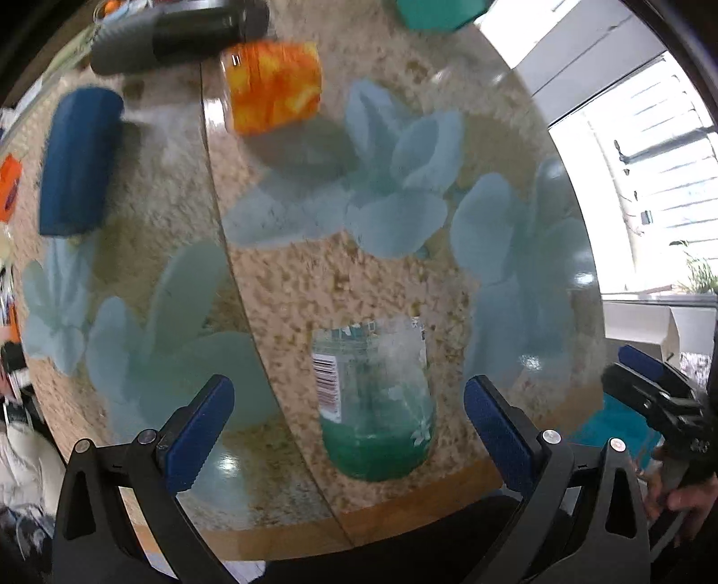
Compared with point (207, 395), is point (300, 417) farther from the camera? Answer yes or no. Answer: yes
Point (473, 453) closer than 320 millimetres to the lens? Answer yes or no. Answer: yes
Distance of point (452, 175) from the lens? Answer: 187 millimetres
